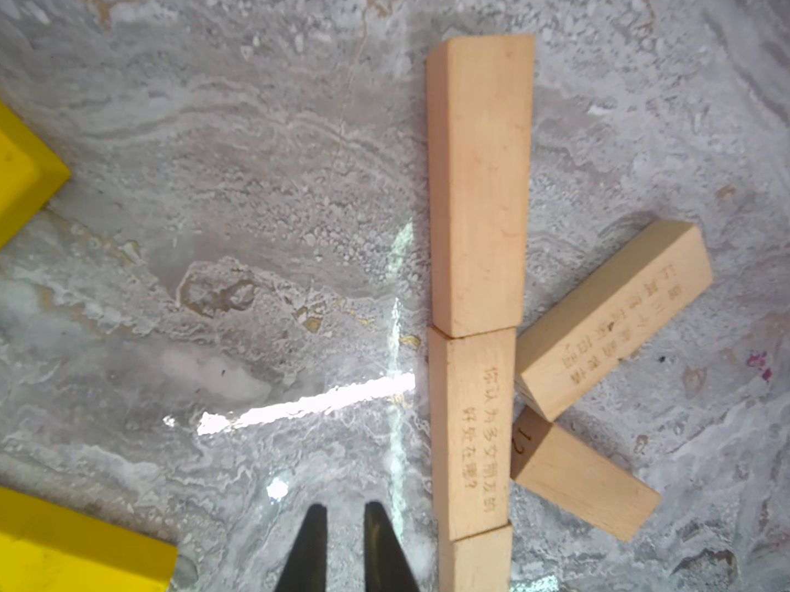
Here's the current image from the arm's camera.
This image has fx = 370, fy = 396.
| longest side of the wooden bar at (657, 275) | 7.7 centimeters. |
| width (the wooden bar at (657, 275)) | 2.8 centimeters. |
